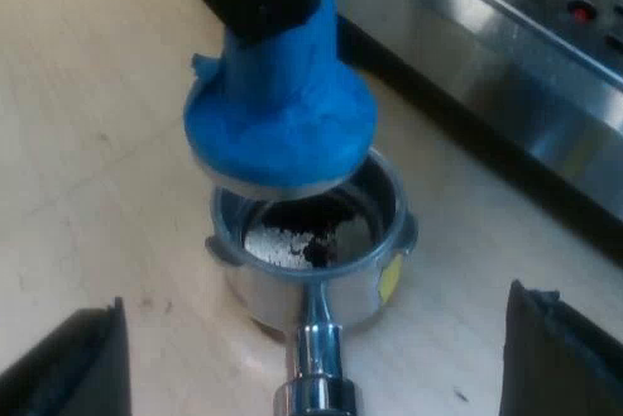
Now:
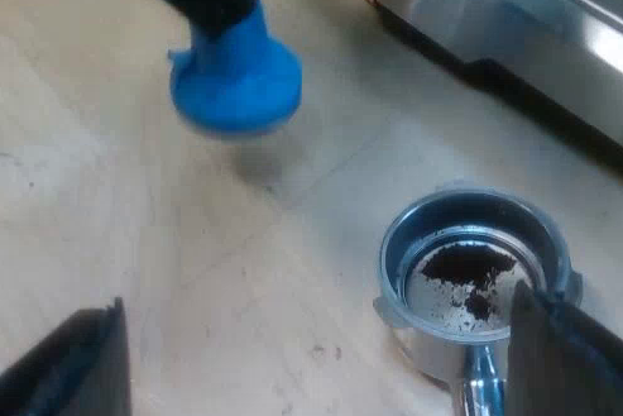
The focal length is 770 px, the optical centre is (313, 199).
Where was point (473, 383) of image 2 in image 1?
[307, 329]
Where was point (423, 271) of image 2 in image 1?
[262, 219]
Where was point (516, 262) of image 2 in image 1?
[357, 212]
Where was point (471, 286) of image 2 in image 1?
[311, 235]
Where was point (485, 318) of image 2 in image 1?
[323, 265]
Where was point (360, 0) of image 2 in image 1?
out of view
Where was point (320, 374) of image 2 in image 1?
[147, 327]
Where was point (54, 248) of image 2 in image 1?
out of view
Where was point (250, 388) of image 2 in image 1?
hidden
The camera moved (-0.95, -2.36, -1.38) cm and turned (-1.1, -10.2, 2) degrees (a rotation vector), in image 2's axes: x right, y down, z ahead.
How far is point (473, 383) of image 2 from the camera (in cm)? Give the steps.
Same point in image 1: (307, 329)
Lens distortion: small
Without the rotation = (307, 329) rotated by (1.1, 10.2, -2) degrees = (450, 313)
Shift in y = 313 - 383 = -70 px
Pixels from centre = 313 - 199 = 114 px
Depth = (focal length * move down - pixels from centre * move ahead) / shift = (770 * (-2.36) - 114 * (-1.38)) / (-70) = (-1817.2 - (-157.32)) / (-70) = -1659.88 / (-70) = 23.7 cm
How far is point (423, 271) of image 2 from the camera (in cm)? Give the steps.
Same point in image 1: (262, 219)
Lens distortion: small
Without the rotation = (262, 219) rotated by (1.1, 10.2, -2) degrees = (400, 204)
Shift in y = 204 - 271 = -67 px
Pixels from centre = 204 - 199 = 5 px
Depth = (focal length * move down - pixels from centre * move ahead) / shift = (770 * (-2.36) - 5 * (-1.38)) / (-67) = (-1817.2 - (-6.9)) / (-67) = -1810.3 / (-67) = 27.0 cm
